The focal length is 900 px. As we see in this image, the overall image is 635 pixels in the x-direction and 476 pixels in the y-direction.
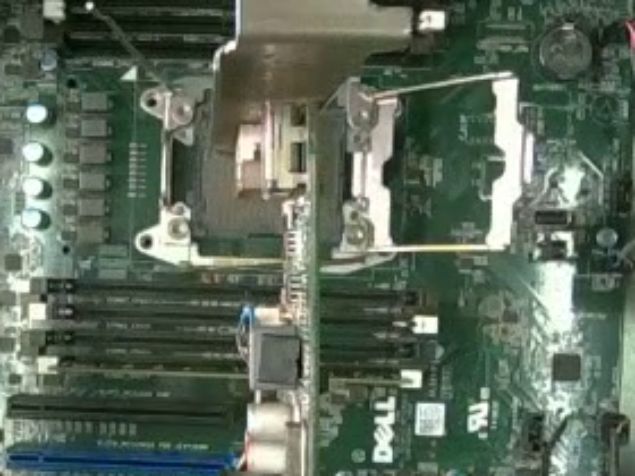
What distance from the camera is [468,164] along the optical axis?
366 mm

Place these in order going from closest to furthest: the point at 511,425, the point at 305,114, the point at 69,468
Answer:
the point at 305,114 → the point at 69,468 → the point at 511,425

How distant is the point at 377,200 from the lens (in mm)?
351

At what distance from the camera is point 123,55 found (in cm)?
35.9

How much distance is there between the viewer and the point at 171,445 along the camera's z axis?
0.348 m

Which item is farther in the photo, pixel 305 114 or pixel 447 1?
pixel 447 1

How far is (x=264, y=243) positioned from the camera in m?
0.356

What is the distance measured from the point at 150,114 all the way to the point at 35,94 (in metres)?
0.047

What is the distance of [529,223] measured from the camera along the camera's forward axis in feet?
1.090

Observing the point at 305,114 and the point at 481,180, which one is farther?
the point at 481,180

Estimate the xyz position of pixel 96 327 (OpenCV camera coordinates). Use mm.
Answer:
(-88, 35, 347)

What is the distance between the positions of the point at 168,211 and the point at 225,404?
0.261ft

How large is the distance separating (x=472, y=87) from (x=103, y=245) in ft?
0.521

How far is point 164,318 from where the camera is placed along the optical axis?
35.0 centimetres

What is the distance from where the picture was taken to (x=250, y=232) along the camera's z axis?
1.167 ft

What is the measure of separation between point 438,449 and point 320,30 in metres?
0.266

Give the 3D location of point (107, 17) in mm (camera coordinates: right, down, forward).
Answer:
(-84, -87, 358)
